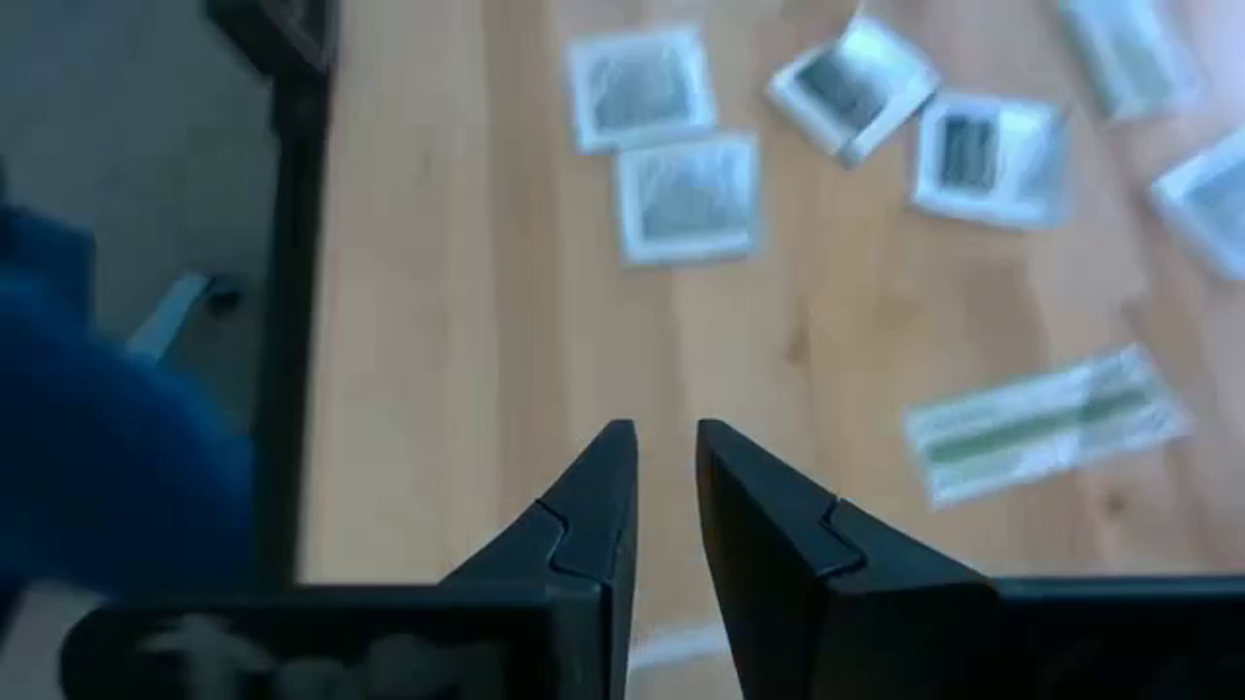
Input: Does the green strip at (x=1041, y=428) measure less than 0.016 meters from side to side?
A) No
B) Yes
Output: A)
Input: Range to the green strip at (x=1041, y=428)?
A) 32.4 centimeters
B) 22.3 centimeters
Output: B)
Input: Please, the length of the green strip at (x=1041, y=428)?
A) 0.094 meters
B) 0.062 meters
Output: A)
